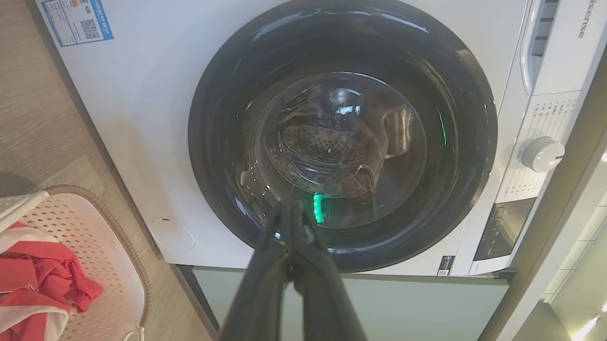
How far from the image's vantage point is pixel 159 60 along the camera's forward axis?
42.3 centimetres

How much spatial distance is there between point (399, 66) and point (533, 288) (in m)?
0.623

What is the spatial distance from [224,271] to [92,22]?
1.933 feet

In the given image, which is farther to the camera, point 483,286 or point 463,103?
point 483,286

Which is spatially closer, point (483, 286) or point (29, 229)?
point (29, 229)

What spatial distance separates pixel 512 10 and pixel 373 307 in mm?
684

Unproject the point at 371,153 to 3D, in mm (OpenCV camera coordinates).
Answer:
(121, -29, 501)

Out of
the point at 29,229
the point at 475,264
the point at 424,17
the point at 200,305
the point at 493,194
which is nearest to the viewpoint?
the point at 424,17

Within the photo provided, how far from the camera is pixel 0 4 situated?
1.243 feet

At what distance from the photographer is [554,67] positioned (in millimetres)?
365

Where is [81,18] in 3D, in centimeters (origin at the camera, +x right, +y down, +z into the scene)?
(-33.6, -23.1, 40.7)

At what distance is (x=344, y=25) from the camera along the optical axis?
1.110ft

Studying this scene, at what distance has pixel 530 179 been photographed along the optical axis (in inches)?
18.55

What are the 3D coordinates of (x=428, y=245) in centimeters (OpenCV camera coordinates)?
(22.9, 13.7, 51.8)

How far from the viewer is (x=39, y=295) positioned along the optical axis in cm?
34.6

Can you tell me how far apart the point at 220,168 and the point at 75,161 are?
283mm

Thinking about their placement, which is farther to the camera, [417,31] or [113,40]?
[113,40]

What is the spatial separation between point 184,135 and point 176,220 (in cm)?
23.0

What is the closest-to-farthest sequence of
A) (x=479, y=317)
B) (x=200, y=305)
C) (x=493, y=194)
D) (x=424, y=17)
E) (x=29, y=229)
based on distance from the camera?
(x=424, y=17) → (x=29, y=229) → (x=493, y=194) → (x=479, y=317) → (x=200, y=305)

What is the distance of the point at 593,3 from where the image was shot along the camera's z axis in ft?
1.048

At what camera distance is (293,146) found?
50.7 centimetres

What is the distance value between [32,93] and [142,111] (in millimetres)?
167

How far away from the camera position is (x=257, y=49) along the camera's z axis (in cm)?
36.9
